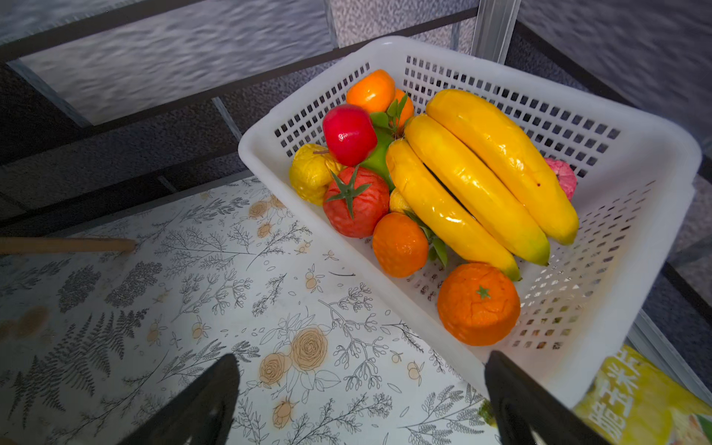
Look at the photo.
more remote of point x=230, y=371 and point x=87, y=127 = point x=87, y=127
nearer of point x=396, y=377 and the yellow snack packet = the yellow snack packet
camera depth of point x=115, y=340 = 296 mm
